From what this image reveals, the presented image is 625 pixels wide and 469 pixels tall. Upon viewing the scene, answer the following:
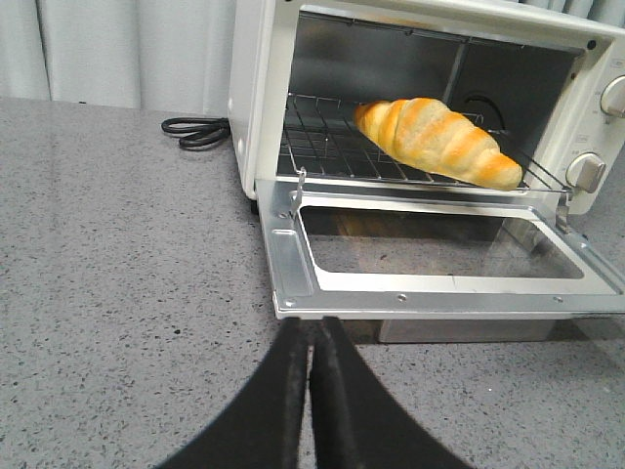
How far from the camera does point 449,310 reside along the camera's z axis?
30.6 centimetres

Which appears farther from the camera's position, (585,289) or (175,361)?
(585,289)

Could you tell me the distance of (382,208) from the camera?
16.27 inches

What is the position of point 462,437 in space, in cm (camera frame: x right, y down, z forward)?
(8.2, 12.2, 26.8)

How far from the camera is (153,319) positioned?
307 millimetres

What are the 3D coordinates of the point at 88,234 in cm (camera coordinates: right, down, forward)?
(-17.3, 1.5, 37.4)

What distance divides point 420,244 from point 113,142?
34.4 centimetres

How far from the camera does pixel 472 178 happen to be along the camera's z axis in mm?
388

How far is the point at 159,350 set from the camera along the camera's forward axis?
286 millimetres

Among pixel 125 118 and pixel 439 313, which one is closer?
pixel 439 313

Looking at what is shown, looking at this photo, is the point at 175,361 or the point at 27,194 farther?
the point at 27,194

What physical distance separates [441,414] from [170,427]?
15.0 centimetres

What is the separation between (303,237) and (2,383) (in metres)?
0.196

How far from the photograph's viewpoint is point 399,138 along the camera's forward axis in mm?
393

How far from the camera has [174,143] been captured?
55.3cm

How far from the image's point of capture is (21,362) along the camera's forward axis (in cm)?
26.4

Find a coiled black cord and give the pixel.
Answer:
(198, 130)

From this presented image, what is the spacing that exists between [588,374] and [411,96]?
41.3 centimetres
